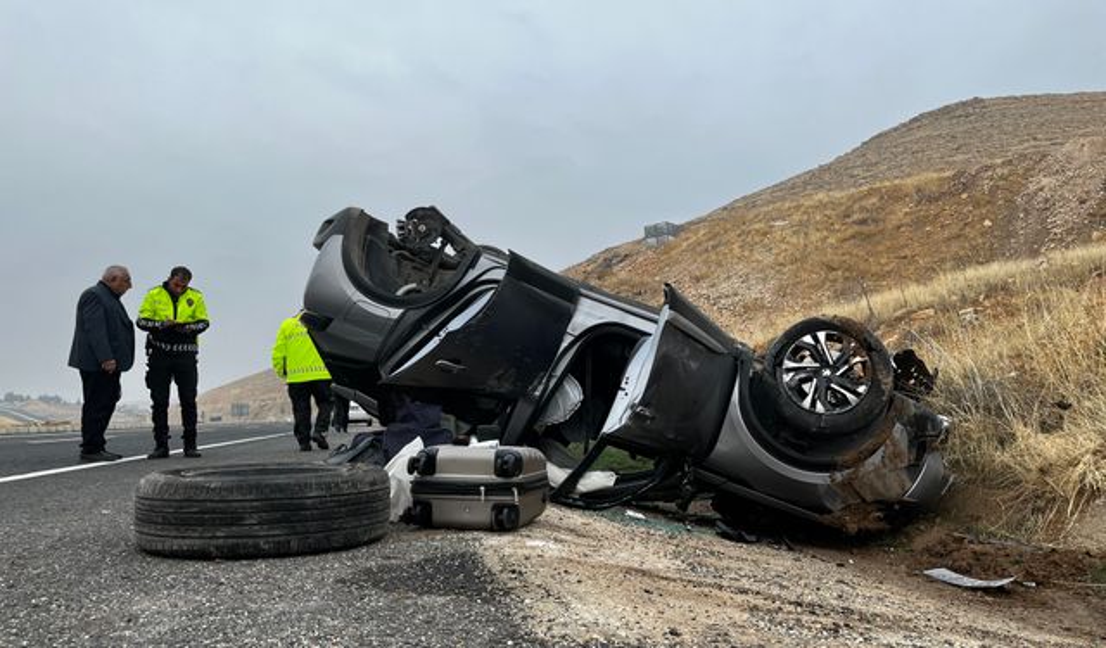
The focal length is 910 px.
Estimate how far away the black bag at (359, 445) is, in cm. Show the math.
Endpoints: (328, 456), (384, 459)
Real span ≈ 30.2 cm
Span in pixels = √((384 - 328)² + (459 - 456)²) = 56 px
Depth = focal length · real span / span in pixels = 910 · 30.2 / 56 = 490.8 cm
